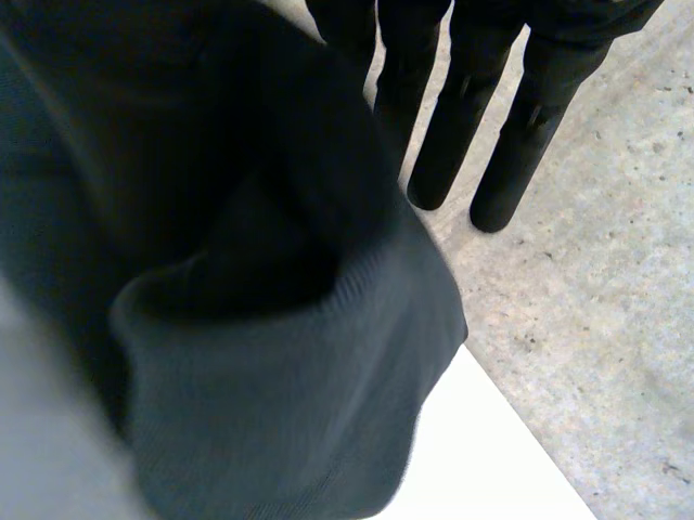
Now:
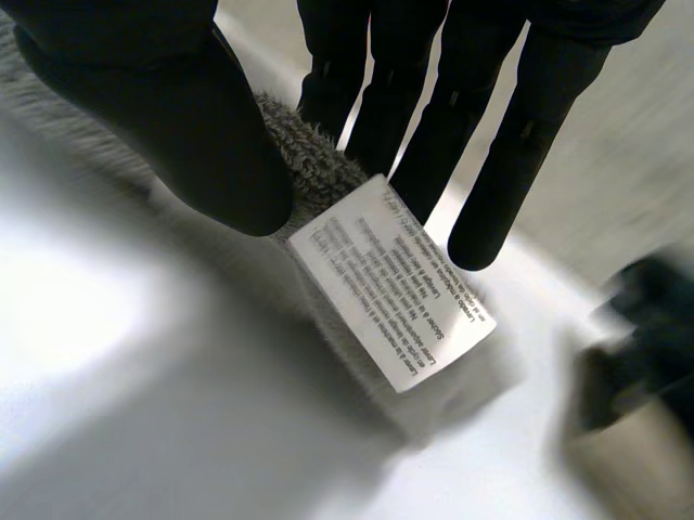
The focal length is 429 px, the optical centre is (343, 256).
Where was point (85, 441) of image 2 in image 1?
out of view
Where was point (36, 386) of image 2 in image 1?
out of view
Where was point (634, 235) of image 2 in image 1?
[672, 484]
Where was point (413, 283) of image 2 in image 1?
out of view
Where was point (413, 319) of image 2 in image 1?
out of view
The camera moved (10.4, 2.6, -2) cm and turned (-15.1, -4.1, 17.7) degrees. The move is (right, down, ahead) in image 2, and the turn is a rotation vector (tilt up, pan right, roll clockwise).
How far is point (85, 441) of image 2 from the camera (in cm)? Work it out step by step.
Match in image 1: out of view, so can't triangulate
Depth by eye ≈ 12.6 cm
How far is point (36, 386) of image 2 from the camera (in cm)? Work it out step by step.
Match in image 1: out of view, so can't triangulate
Depth by eye ≈ 13.1 cm
